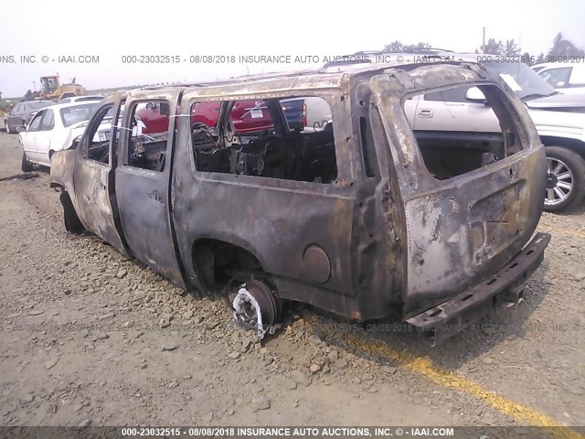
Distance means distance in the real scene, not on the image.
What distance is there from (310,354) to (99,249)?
10.6 ft

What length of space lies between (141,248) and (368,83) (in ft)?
8.41

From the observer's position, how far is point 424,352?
3152 mm

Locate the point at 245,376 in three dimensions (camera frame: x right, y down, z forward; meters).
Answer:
(-0.31, 1.02, 3.04)

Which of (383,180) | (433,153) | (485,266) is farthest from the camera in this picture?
(433,153)

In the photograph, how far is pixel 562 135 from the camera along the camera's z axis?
18.2 feet

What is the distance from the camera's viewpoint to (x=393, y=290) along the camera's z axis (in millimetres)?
2584

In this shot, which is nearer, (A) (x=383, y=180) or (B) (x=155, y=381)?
(A) (x=383, y=180)

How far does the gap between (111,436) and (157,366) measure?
2.09ft

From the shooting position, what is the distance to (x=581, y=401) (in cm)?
261

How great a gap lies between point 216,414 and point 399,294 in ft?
4.17

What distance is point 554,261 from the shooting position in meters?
4.33

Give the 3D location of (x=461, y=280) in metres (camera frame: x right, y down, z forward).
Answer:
(1.00, 0.36, 2.77)

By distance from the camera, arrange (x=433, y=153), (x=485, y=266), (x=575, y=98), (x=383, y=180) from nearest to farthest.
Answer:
(x=383, y=180) → (x=485, y=266) → (x=433, y=153) → (x=575, y=98)

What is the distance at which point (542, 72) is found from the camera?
9.78m

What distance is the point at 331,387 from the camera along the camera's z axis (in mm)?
2898

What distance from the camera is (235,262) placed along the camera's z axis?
3.79 m

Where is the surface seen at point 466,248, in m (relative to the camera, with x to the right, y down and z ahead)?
(1.02, 0.17, 2.74)

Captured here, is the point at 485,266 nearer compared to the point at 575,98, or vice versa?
the point at 485,266

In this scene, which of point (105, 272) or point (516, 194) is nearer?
point (516, 194)

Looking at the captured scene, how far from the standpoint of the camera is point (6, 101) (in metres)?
46.9

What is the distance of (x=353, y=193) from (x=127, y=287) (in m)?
2.78

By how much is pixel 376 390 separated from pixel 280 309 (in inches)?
35.2
